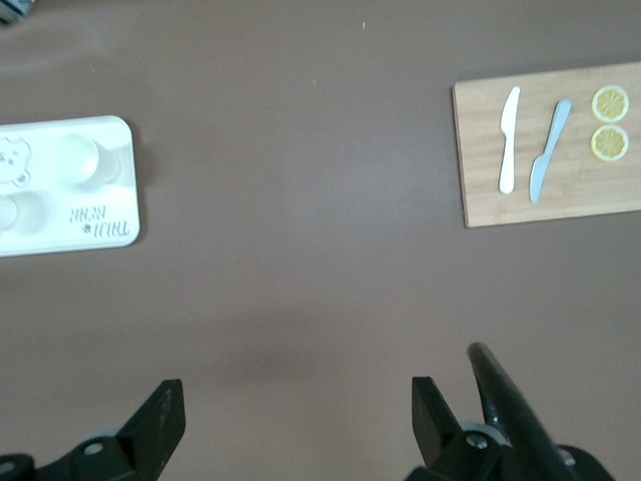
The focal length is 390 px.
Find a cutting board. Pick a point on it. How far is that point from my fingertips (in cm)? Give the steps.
Where the fingertips would meet: pixel (297, 383), depth ~ 16.4 cm
Cutting board: pixel (582, 184), depth ~ 63.0 cm
Ahead = object depth - fingertip depth = 63.0 - 16.4 = 46.6 cm
Right of the fingertips ~ 43.7 cm
Down from the fingertips ~ -15.4 cm
Total distance = sqrt(ahead**2 + right**2 + down**2) = sqrt(46.6**2 + 43.7**2 + (-15.4)**2) = 65.7 cm
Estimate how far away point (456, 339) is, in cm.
65.1
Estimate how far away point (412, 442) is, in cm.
65.6
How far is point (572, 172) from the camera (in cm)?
63.0
